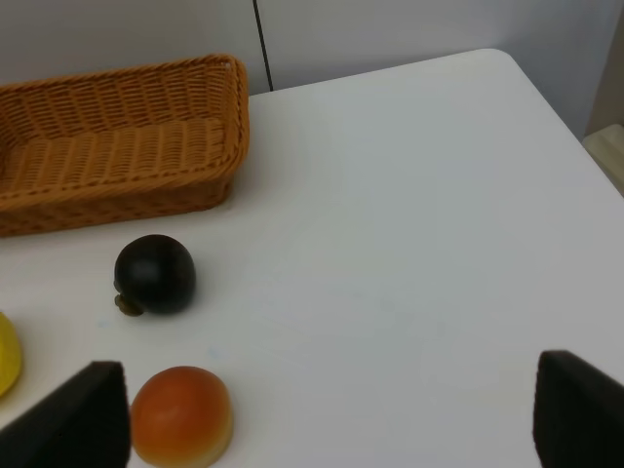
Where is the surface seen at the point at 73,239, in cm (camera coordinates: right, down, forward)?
(-21.4, 0.1, 53.6)

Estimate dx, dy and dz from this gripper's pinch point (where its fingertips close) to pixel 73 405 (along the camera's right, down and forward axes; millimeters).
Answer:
(-45, -2, -19)

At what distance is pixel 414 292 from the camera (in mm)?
452

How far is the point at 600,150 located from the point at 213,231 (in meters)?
0.520

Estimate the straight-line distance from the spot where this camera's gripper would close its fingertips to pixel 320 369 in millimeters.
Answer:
305

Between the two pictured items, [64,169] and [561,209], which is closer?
[561,209]

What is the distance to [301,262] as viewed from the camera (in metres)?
0.485

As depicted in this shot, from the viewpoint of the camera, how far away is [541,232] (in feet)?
1.560

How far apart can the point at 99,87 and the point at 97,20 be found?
0.065 metres

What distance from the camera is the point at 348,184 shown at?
0.541 metres

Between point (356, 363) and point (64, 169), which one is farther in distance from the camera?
point (64, 169)

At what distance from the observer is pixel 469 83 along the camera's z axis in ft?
2.030

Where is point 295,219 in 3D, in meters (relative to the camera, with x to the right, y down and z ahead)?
(-0.013, -0.016, 0.519)

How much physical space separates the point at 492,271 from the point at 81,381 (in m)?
0.394

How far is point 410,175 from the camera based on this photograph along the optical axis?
537mm

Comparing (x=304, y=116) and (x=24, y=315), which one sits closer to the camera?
(x=24, y=315)

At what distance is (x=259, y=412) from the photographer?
40.2cm

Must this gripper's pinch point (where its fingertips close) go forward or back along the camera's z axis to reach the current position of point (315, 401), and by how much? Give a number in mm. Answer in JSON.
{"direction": "forward", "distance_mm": 283}

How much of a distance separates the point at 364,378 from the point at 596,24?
0.490m

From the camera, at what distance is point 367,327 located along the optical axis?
1.432 ft

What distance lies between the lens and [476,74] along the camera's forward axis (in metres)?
0.628

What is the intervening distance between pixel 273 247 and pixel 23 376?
0.214 m

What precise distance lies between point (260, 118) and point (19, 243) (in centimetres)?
26.3

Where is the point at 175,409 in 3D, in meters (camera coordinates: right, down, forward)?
(-0.082, 0.104, 0.360)

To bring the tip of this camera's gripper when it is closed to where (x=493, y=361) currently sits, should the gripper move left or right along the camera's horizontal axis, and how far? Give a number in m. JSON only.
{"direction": "right", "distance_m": 0.122}

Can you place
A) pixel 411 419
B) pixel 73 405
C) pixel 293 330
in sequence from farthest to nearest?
1. pixel 293 330
2. pixel 411 419
3. pixel 73 405

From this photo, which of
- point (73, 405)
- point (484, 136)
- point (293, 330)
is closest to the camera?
point (73, 405)
